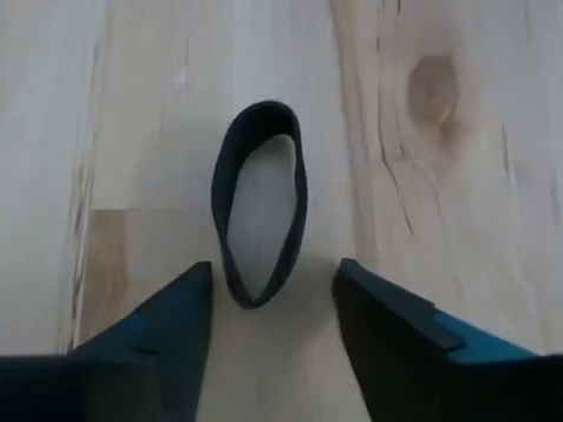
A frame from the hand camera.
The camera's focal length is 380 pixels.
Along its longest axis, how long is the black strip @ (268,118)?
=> ~60 millimetres
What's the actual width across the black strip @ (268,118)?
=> ~29 millimetres
